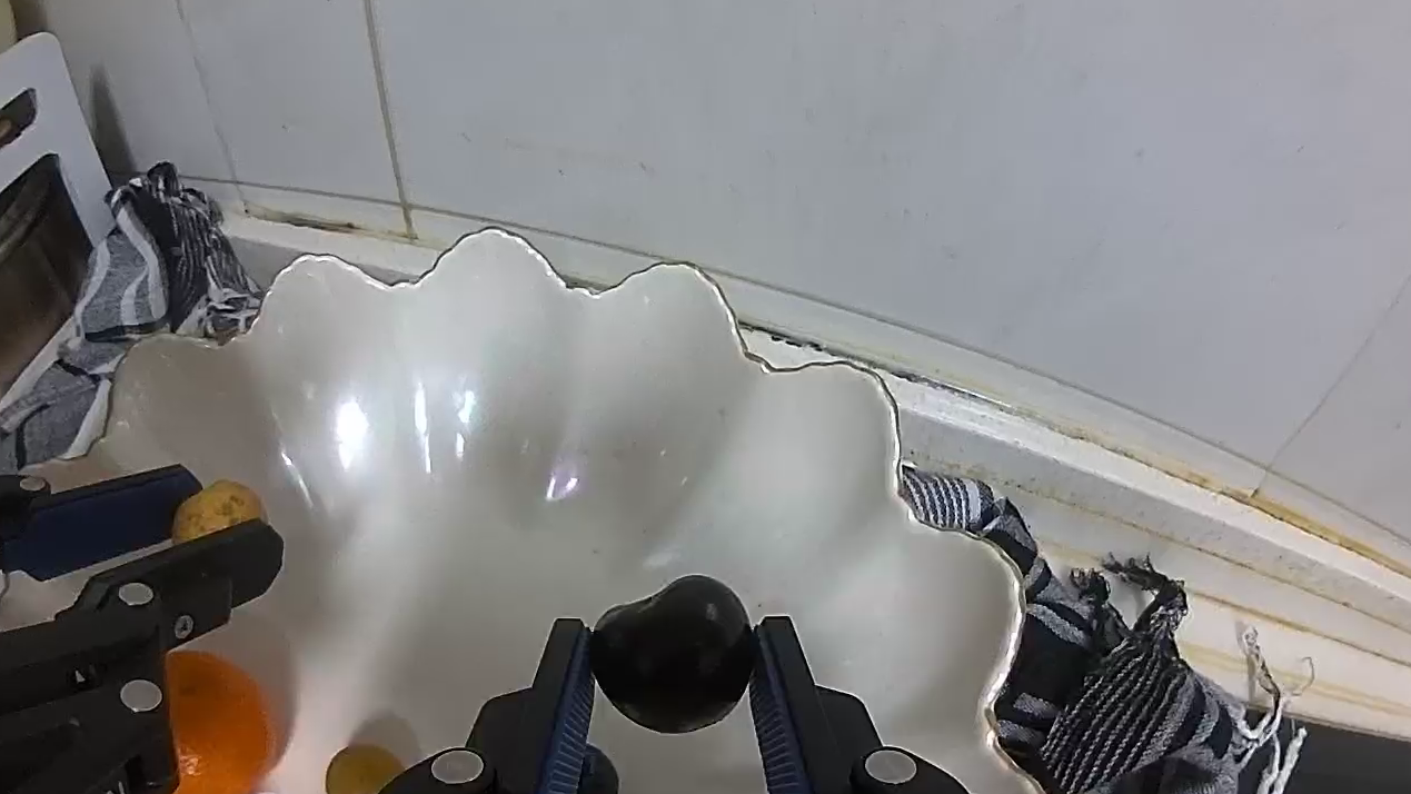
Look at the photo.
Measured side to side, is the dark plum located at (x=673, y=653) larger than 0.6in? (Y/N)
Y
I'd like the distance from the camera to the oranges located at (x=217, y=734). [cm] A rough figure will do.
13
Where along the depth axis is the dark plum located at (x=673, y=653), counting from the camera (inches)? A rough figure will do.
4
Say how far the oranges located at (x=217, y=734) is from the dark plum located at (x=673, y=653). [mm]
121
